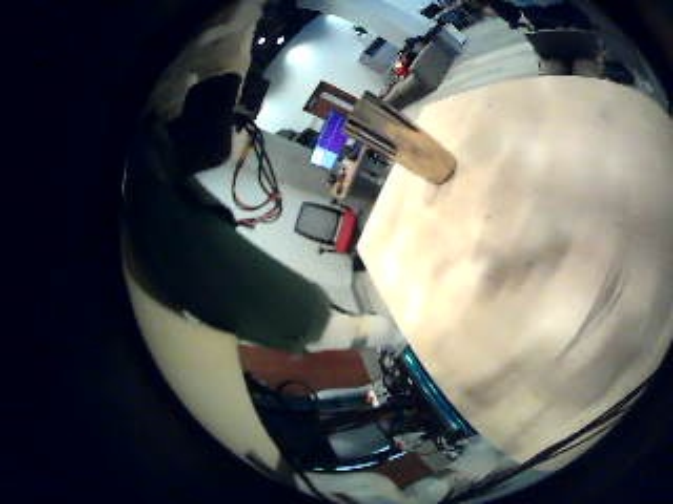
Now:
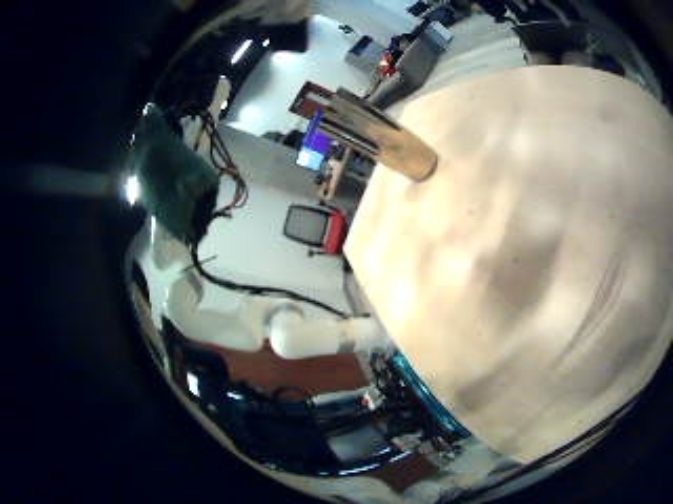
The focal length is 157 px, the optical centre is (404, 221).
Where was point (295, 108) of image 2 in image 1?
[309, 107]
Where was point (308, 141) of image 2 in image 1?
[322, 141]
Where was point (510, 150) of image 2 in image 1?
[526, 157]
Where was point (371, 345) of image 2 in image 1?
[382, 342]
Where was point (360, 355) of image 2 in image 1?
[368, 352]
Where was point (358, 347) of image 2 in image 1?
[369, 344]
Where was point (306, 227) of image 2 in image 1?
[317, 225]
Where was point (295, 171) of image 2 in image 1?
[309, 170]
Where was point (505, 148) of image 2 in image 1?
[522, 154]
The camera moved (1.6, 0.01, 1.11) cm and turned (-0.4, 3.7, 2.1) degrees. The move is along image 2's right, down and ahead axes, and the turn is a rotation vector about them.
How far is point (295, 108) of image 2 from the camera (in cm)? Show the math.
In image 1: (309, 107)
Lens distortion: too large to triangulate
Depth ≈ 252.6 cm
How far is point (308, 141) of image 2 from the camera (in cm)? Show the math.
In image 1: (322, 141)
Lens distortion: too large to triangulate
Depth ≈ 151.2 cm
